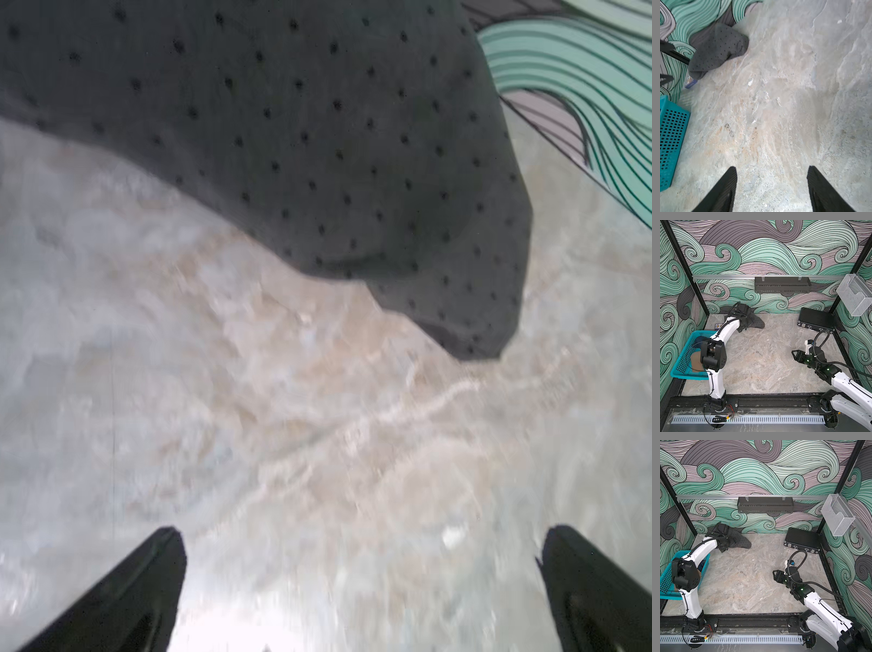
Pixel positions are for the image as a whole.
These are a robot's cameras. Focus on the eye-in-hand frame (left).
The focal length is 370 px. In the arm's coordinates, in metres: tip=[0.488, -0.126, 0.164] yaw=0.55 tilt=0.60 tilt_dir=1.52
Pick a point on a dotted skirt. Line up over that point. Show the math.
Dotted skirt: at (299, 141)
Where the gripper would land: (278, 415)
Offset right in the picture ≈ 0.000 m
Offset up in the picture ≈ 0.137 m
Picture right, in the arm's axes = (cos(yaw), sin(yaw)) = (cos(0.55), sin(0.55)) = (0.853, 0.523)
Picture up, in the arm's axes = (-sin(yaw), cos(yaw)) = (-0.523, 0.853)
Move = offset right * picture right + offset up * picture up = 0.000 * (0.853, 0.523) + 0.137 * (-0.523, 0.853) = (-0.072, 0.117) m
Target = tip + move = (0.488, -0.126) + (-0.072, 0.117) = (0.416, -0.009) m
Distance to move = sqrt((-0.072)^2 + 0.117^2) = 0.137 m
Lined up already (within 0.02 m)? 0.137 >= 0.02, so no
